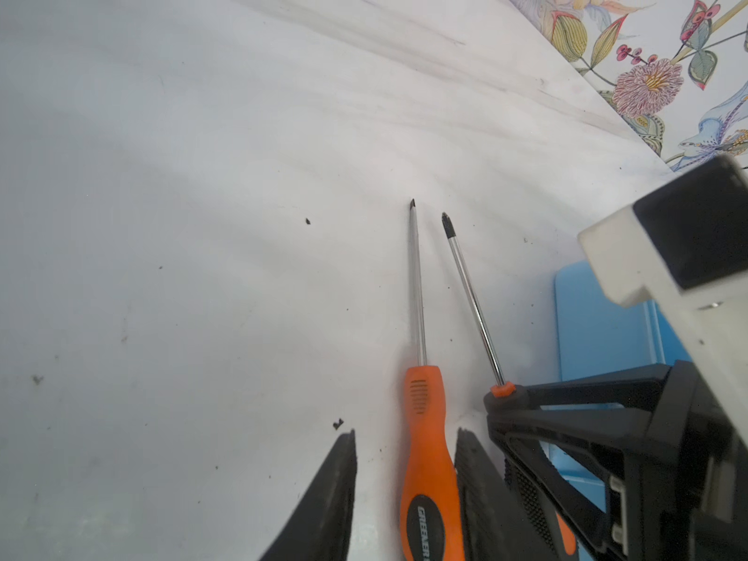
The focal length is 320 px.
For the fingers to point straight at the orange-handled screwdriver located at (429, 499), how much horizontal and vertical travel is needed? Tell me briefly.
Answer: That's 11 mm right and 63 mm down.
Still short of the orange-handled screwdriver located at (429, 499) after the jaws advance 52 mm straight ahead?
Answer: no
